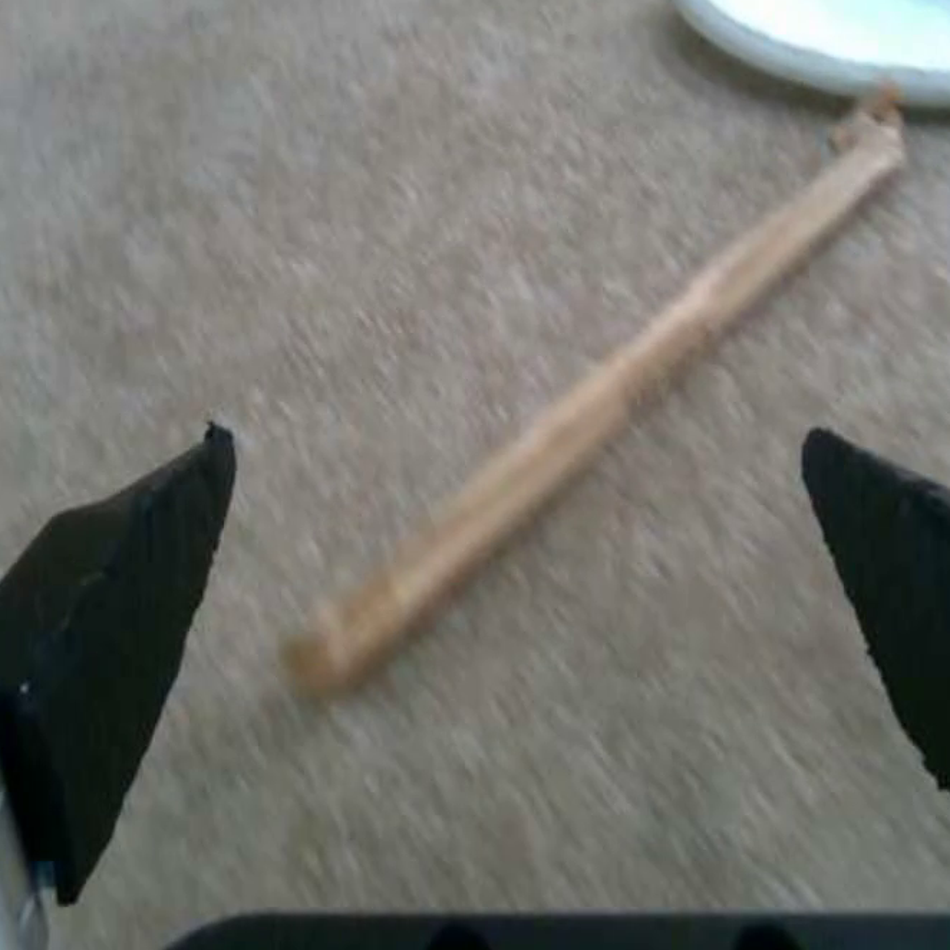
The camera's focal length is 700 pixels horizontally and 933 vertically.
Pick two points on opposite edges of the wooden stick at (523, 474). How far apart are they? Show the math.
Actual size: about 24.3 cm
Edge pixels: (296, 685), (900, 125)
Size in the image = sqrt((900 - 296)^2 + (685 - 125)^2) = 824 px
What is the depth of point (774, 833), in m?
0.146
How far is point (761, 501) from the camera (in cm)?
18.8
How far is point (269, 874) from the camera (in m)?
0.152
